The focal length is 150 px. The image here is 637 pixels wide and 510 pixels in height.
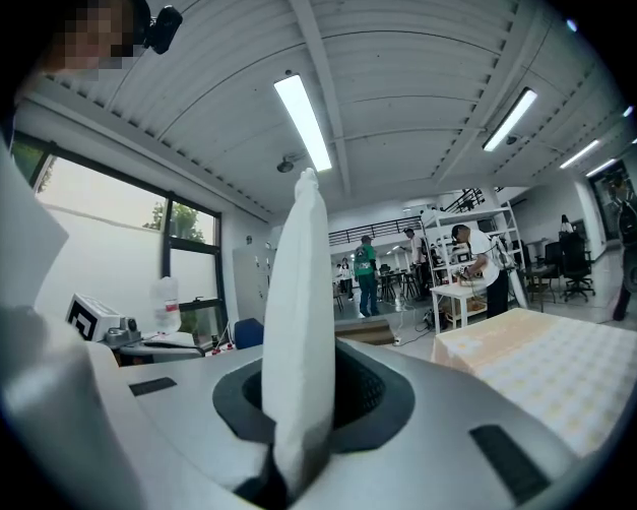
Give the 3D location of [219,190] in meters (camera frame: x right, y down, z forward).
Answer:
(-1.437, -0.951, 1.932)

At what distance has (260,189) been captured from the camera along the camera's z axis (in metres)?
2.449

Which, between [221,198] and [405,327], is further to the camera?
[405,327]

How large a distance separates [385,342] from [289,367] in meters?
2.646

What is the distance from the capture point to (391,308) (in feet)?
10.044

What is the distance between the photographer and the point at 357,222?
5.257m

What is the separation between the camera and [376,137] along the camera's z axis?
1.689m

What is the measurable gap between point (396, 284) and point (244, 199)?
171.75 inches

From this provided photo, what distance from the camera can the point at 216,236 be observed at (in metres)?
2.190

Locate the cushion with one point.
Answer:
(304, 331)

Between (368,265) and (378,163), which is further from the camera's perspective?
(368,265)

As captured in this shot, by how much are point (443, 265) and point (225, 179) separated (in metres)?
3.780

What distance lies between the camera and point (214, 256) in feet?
6.971

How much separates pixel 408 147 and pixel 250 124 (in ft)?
7.136

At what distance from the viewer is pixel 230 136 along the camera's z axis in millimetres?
1342

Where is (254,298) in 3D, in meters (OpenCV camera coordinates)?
(-0.890, 0.597, 1.991)

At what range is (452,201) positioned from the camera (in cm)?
336.1

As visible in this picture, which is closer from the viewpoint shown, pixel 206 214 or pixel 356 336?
pixel 206 214
